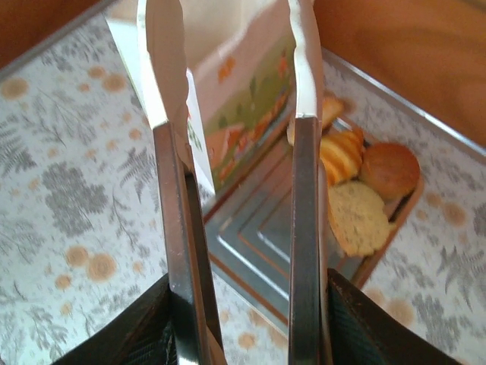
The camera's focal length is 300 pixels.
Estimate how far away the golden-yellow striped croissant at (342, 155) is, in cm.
49.4
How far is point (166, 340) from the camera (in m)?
0.08
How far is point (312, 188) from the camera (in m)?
0.09
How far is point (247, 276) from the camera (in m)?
0.43
